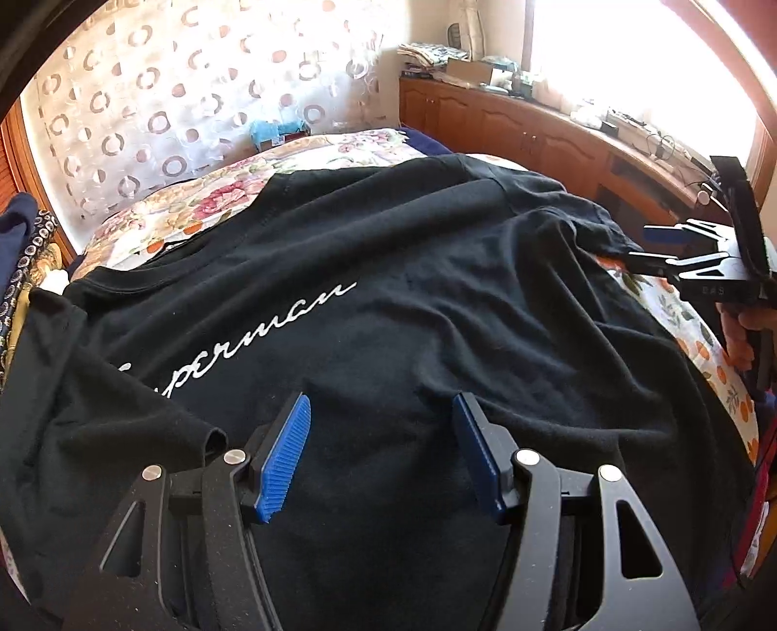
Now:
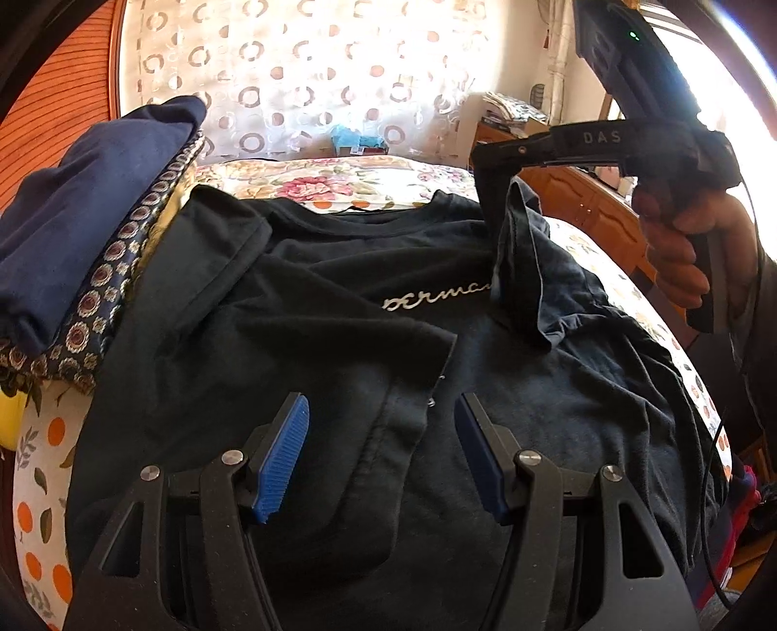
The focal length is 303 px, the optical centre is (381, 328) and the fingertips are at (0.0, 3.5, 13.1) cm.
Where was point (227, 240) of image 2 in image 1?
[47, 348]
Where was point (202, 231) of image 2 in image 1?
[35, 340]
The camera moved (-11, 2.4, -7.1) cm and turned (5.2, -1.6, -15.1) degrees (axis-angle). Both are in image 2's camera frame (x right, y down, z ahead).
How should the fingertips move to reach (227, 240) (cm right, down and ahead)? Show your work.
Same point in image 1: (47, 348)
Lens distortion: too large to triangulate
Estimated depth ≈ 17.9 cm
Right of the camera ≈ -10.4 cm
Down from the camera ≈ -5.9 cm
Offset = (right, down, depth) − fingertips = (-10.4, -5.9, 17.9) − (0.0, 3.5, 13.1) = (-10.4, -9.4, 4.8) cm
Between the fingers? no
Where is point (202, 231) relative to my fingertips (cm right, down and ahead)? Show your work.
Same point in image 1: (35, 340)
Lens distortion: too large to triangulate
Estimated depth ≈ 17.9 cm
Right of the camera ≈ -12.6 cm
Down from the camera ≈ -6.9 cm
Offset = (right, down, depth) − fingertips = (-12.6, -6.9, 17.9) − (0.0, 3.5, 13.1) = (-12.6, -10.4, 4.8) cm
Between the fingers? no
